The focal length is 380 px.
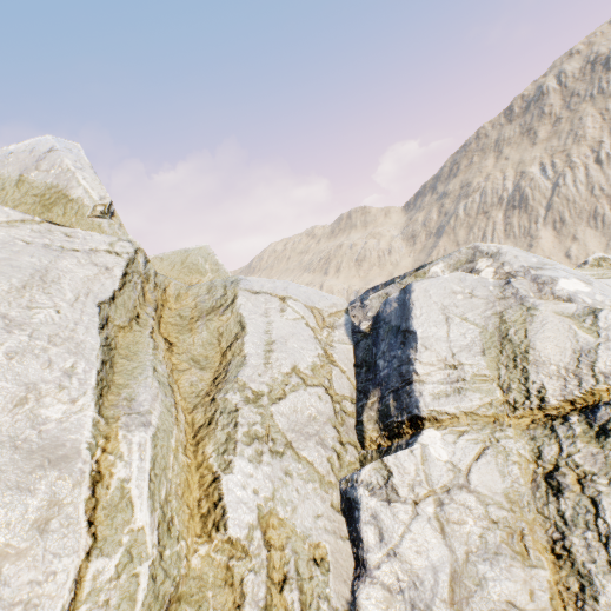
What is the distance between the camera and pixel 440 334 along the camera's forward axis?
685cm

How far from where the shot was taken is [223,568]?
4233mm

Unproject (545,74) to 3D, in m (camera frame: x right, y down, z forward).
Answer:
(50.52, -48.51, 86.77)

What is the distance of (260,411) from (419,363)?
9.26 ft

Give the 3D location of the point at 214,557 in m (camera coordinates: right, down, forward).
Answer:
(-1.10, 3.04, 4.30)

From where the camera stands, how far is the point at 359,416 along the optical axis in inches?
288

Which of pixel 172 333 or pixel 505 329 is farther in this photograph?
pixel 172 333

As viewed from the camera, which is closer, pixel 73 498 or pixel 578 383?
pixel 73 498

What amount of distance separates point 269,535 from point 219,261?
11021 millimetres

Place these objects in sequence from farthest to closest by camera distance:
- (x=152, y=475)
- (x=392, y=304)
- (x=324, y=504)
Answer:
(x=392, y=304) > (x=324, y=504) > (x=152, y=475)

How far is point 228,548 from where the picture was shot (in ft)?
14.3

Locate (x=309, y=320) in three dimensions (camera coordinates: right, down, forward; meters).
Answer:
(0.06, 0.38, 8.74)

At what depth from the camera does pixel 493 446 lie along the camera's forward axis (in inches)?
214

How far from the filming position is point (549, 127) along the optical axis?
75.0 metres

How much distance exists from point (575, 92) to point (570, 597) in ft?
309

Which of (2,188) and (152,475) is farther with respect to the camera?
(2,188)

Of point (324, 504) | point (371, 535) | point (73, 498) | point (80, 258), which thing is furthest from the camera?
point (80, 258)

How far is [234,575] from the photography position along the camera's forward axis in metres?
4.18

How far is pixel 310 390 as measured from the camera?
709cm

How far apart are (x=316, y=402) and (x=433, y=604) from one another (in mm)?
3447

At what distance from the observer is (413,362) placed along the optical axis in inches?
259

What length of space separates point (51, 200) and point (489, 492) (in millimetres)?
9344

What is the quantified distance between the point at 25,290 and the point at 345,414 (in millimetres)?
5721
